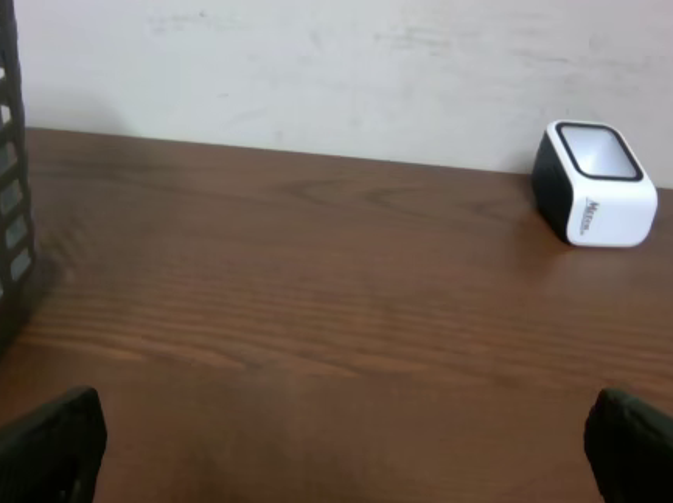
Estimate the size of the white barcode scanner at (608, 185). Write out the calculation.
Actual size ≈ 11.9 cm
Edge pixels: (531, 179), (655, 189)
Size in pixels = √((655 - 531)² + (189 - 179)²) = 124 px
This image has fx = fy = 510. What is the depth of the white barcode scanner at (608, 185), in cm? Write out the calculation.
Depth = focal length × actual size / size in pixels = 510 × 11.9 / 124 = 48.9 cm
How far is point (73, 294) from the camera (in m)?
0.360
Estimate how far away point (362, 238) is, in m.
0.466
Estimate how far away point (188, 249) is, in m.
0.423
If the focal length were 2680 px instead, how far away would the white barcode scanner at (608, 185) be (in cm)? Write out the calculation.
Depth = focal length × actual size / size in pixels = 2680 × 11.9 / 124 = 257.2 cm
